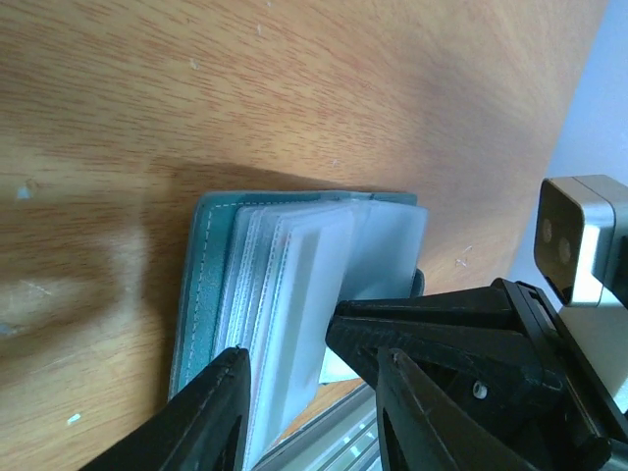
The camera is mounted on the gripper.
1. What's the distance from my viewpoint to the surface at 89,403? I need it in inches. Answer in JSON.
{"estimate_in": 4.0}
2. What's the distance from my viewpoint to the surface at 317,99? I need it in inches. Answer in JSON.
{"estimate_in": 5.2}
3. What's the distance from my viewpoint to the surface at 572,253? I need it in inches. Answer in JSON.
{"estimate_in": 5.4}
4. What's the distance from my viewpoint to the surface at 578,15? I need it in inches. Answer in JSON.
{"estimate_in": 17.4}
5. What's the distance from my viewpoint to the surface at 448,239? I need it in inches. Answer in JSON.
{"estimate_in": 12.4}
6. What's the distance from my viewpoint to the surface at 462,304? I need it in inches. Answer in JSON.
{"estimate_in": 6.7}
